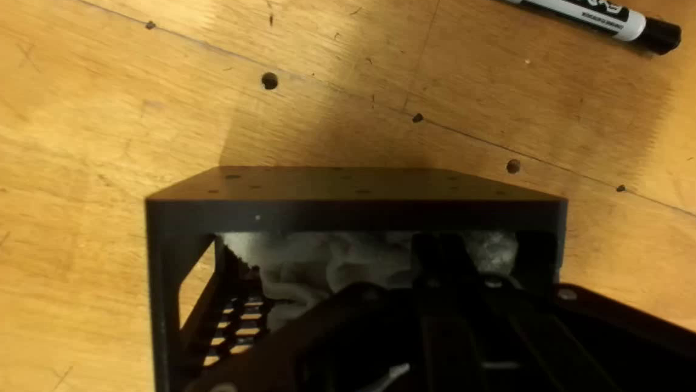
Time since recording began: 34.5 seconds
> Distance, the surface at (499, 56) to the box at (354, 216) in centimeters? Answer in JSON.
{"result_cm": 18.6}
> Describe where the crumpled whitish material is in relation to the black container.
The crumpled whitish material is inside the black container.
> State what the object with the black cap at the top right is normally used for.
It is a marker, normally used for writing or drawing.
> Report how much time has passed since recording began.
34.5 seconds have passed since recording began.
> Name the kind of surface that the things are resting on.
A light wooden surface with small holes
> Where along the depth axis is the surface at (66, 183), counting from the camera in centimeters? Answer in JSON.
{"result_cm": 25.3}
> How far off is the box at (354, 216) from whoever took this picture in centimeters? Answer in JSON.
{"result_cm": 13.4}
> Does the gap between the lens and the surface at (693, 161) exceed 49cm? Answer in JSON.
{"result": false}
